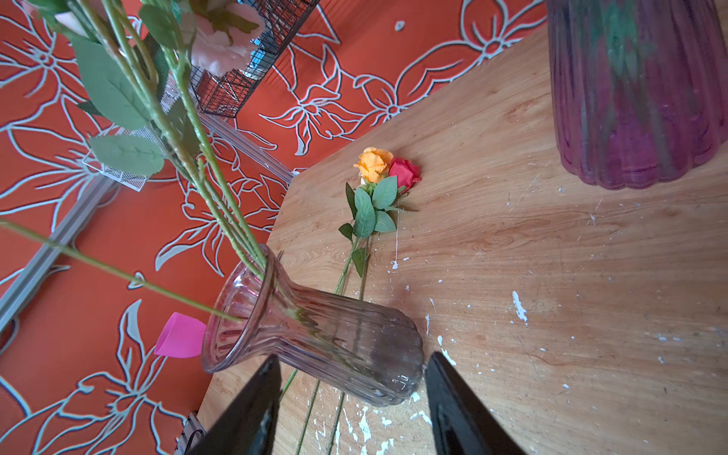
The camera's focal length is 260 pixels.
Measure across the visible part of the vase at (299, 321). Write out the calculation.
Real size ≈ 22.2 cm
Edge pixels: (215, 304), (422, 346)
Size in the image = √((422 − 215)² + (346 − 304)²) = 211 px
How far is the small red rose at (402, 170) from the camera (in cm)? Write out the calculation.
Real size ≈ 5.3 cm
Edge pixels: (393, 159), (414, 184)
Size in the image = √((414 − 393)² + (184 − 159)²) = 33 px
Depth = focal length × real size ÷ size in the image = 260 × 5.3 ÷ 33 = 41.8 cm
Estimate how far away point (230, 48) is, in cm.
19.8
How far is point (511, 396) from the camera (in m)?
0.225
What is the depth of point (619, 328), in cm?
19.8
